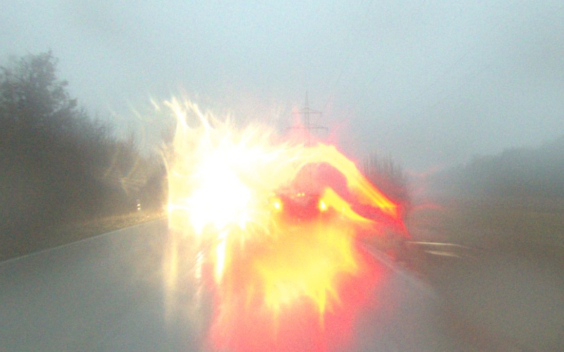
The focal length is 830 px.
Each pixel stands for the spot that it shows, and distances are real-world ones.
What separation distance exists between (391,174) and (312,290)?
939 inches

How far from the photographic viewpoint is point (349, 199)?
38.3m

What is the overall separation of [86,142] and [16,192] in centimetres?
1113

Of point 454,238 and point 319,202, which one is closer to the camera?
point 454,238

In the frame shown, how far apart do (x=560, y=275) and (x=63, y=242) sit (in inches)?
587

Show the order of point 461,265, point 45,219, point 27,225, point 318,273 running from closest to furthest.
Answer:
point 461,265 < point 318,273 < point 27,225 < point 45,219

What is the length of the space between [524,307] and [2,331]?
5940 mm

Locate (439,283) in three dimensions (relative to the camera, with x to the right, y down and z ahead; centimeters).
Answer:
(261, 170, 1369)

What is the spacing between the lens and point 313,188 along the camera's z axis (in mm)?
20099

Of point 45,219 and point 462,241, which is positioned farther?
point 45,219

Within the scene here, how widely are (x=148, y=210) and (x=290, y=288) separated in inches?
769

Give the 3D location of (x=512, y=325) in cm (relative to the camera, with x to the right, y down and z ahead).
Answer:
(263, 163, 938)

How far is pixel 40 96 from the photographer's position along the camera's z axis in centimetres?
3672

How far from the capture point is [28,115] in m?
36.0

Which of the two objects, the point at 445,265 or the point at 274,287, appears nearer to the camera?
the point at 445,265

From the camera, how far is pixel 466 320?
385 inches

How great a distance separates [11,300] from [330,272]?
1010 centimetres

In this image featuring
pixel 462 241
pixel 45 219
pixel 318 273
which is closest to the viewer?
pixel 462 241

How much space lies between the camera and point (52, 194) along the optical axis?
37145 mm

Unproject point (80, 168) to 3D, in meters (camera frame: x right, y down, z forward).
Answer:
(-10.44, -0.40, 43.35)

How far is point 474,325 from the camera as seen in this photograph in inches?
381

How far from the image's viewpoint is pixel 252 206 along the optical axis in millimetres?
47911

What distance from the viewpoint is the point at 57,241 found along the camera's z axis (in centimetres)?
2171
